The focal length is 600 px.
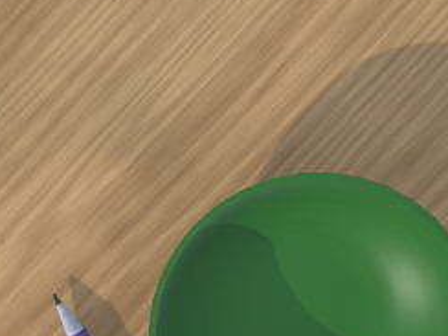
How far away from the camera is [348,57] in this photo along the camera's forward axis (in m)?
0.267

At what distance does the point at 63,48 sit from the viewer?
0.255 metres

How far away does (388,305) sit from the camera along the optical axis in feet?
0.891

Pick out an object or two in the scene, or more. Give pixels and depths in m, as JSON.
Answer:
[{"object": "bowl", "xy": [322, 314], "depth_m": 0.272}]

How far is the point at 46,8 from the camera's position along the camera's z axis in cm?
25.3

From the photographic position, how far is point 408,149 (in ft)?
0.896

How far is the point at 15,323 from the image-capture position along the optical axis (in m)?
0.263

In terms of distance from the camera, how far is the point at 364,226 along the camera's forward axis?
0.858 ft
